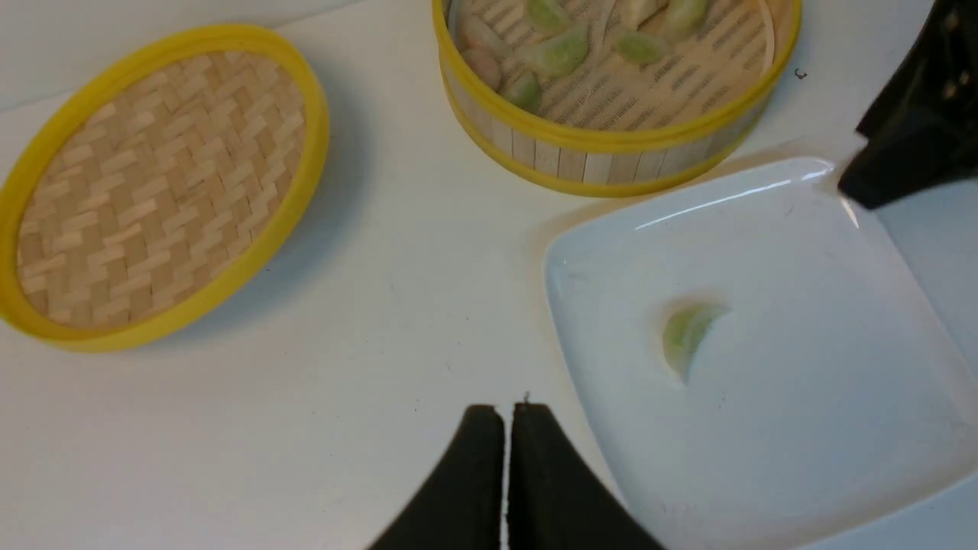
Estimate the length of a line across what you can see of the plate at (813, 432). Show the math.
Physical span ≈ 24.1 cm
Edges: (590, 423), (926, 298)
Span in the image = √((926 − 590)² + (423 − 298)²) = 358 px
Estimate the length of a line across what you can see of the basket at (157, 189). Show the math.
Physical span ≈ 25.7 cm
Edges: (16, 327), (299, 54)
Span in the image = √((299 − 16)² + (327 − 54)²) = 393 px
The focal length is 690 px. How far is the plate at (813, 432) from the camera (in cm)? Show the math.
Distance = focal length × physical span ÷ span in the image = 690 × 24.1 ÷ 358 = 46.4 cm
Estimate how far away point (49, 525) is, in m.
0.430
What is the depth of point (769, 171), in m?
0.493
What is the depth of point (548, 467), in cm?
9.1
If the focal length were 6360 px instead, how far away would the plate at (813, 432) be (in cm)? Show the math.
Distance = focal length × physical span ÷ span in the image = 6360 × 24.1 ÷ 358 = 428.1 cm
